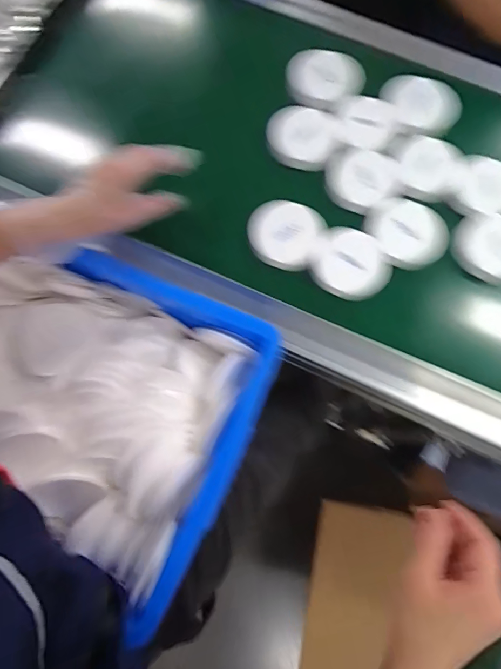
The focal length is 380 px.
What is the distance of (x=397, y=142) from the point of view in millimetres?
487

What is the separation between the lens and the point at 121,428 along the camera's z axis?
1.199ft

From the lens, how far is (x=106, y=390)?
37.9cm

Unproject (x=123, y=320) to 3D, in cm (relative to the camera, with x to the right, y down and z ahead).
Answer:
(-15.1, -1.7, 45.6)

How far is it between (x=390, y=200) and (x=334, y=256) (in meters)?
0.105

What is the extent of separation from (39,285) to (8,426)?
0.161 metres

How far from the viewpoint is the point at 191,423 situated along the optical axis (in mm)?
400

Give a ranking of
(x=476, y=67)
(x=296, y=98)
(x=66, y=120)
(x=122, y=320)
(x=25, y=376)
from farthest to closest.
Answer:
(x=66, y=120) > (x=476, y=67) > (x=296, y=98) > (x=122, y=320) > (x=25, y=376)

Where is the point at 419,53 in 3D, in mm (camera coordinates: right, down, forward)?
(247, -410, 562)

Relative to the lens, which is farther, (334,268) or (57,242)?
(334,268)

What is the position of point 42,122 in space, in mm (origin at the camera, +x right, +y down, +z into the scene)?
(-331, -336, 612)

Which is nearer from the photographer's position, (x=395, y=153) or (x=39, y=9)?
(x=395, y=153)

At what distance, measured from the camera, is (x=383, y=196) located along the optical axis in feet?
1.530

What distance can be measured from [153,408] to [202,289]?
0.479ft

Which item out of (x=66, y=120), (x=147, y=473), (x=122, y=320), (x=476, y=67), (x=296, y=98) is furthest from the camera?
(x=66, y=120)

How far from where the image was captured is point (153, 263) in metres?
0.433

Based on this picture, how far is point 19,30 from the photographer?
20.95 inches

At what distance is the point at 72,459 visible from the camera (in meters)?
0.362

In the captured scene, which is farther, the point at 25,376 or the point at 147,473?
the point at 25,376

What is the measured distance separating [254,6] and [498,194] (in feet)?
1.414

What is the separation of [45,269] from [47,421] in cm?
16.7

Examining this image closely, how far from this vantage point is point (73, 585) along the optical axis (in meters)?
0.230

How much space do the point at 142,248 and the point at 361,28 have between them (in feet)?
1.512
